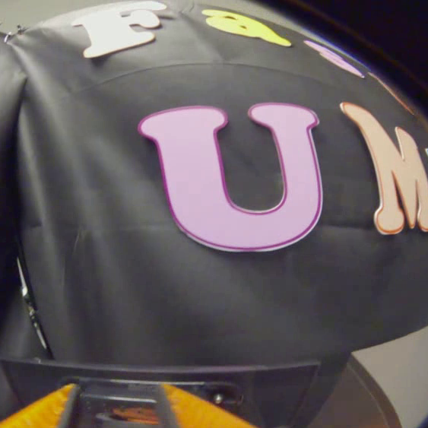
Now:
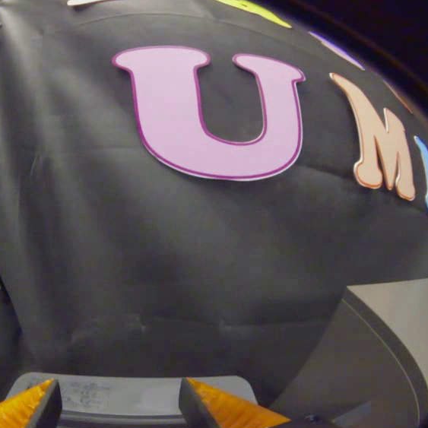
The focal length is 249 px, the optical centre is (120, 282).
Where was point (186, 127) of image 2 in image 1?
[211, 199]
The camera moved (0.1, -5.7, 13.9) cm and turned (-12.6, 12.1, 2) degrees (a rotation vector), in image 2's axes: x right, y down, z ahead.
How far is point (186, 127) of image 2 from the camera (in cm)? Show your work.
In image 1: (211, 199)
Lens distortion: too large to triangulate
Depth by eye ≈ 20.8 cm
